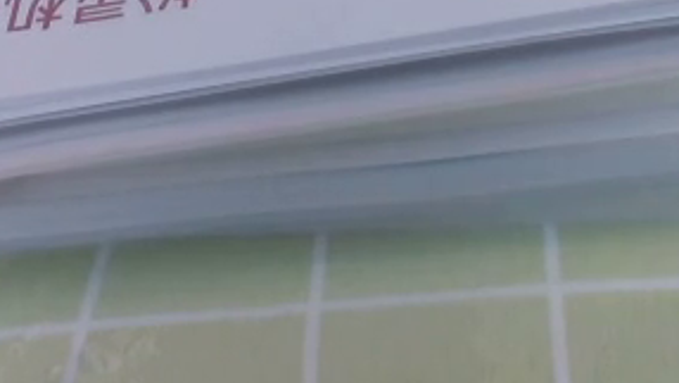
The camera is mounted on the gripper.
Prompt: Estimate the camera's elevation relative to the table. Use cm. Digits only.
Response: 22.5

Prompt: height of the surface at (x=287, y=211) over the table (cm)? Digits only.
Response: 1.6

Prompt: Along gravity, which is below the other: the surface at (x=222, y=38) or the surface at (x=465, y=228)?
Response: surface at (x=465, y=228)

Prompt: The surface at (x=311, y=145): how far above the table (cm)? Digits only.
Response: 3.5

